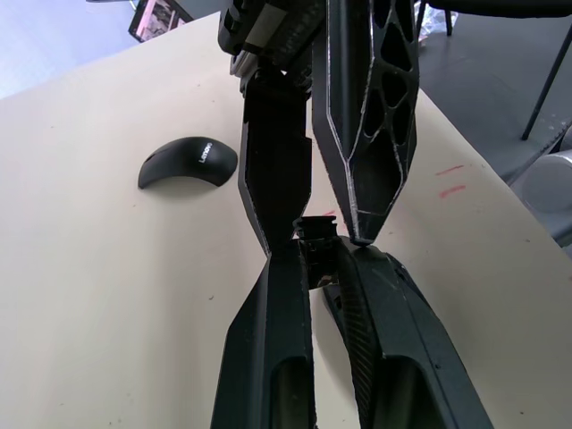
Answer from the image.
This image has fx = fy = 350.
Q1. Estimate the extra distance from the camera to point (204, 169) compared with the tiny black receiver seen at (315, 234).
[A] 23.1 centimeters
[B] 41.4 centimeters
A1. [A] 23.1 centimeters

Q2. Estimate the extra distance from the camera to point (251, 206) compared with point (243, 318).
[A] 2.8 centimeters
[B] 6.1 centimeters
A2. [B] 6.1 centimeters

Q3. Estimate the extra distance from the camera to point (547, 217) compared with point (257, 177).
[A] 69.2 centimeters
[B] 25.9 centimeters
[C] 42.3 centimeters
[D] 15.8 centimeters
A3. [B] 25.9 centimeters

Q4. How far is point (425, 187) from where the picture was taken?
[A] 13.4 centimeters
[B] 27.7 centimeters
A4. [B] 27.7 centimeters

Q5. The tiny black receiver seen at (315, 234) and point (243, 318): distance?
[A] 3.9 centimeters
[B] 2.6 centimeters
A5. [A] 3.9 centimeters

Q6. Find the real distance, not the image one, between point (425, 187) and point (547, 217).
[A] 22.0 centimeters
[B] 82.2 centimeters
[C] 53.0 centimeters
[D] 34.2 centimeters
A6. [A] 22.0 centimeters

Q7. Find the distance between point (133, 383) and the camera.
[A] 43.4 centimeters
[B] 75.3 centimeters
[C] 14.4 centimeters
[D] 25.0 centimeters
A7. [D] 25.0 centimeters

